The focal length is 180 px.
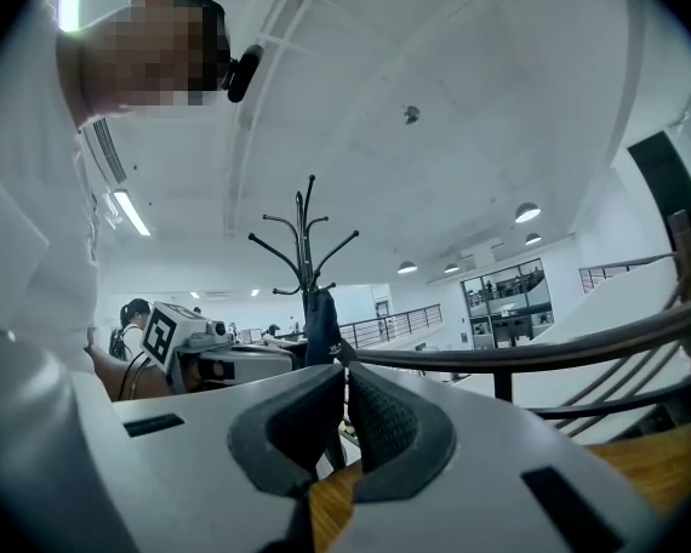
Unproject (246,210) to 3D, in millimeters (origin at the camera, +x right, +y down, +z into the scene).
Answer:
(-1949, -1297, 3262)

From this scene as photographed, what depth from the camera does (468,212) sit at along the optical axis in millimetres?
4230

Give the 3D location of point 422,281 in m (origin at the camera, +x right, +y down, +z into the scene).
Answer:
(2.720, 0.197, 6.205)

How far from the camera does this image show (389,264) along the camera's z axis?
556.8 cm

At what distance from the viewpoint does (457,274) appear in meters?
5.790

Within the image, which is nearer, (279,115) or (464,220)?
(279,115)

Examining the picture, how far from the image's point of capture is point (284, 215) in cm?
370.6

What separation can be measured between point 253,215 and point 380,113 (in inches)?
115.22

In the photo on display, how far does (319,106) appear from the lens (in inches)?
68.47

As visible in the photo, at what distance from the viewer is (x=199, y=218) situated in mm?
2950

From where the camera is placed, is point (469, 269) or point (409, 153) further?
point (469, 269)

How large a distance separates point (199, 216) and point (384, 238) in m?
4.580

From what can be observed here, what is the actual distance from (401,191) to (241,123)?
119.51 inches

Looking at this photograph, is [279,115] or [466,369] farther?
[279,115]

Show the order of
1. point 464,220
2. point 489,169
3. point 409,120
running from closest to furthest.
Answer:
point 409,120, point 489,169, point 464,220

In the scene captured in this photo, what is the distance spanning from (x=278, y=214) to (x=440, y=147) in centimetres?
330.0

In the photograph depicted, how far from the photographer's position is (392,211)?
414.4cm

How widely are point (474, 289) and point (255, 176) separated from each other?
24.030ft

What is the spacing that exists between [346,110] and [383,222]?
9.638ft

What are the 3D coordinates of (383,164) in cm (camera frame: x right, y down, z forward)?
(64.5, -191.0, 280.3)

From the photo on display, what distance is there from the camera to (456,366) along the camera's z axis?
0.570 m

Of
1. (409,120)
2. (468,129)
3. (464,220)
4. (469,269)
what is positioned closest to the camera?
(409,120)

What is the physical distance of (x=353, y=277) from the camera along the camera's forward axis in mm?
4987
